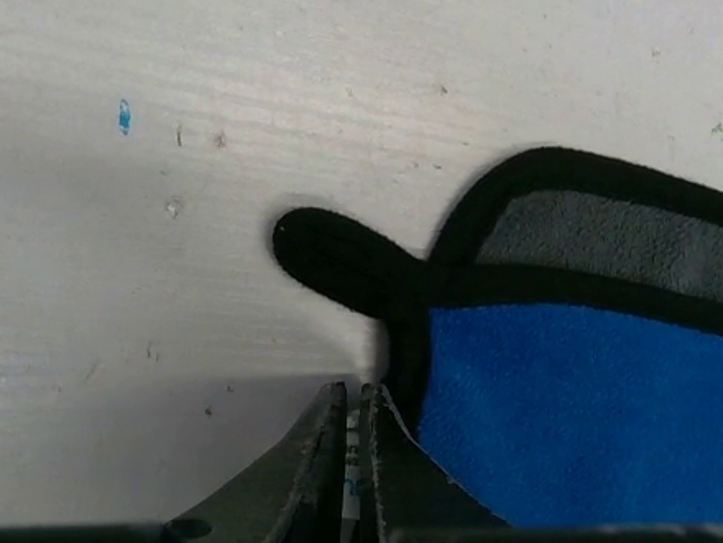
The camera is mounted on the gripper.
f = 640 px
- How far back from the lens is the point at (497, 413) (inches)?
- It's roughly 6.4 inches from the lens.
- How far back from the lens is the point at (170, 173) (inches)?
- It's roughly 5.2 inches from the lens.
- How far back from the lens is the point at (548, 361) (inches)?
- It's roughly 6.6 inches from the lens.
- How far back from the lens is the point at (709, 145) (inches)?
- It's roughly 7.1 inches from the lens.
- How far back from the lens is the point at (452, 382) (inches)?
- It's roughly 6.2 inches from the lens.
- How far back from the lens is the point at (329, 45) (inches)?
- It's roughly 5.4 inches from the lens.
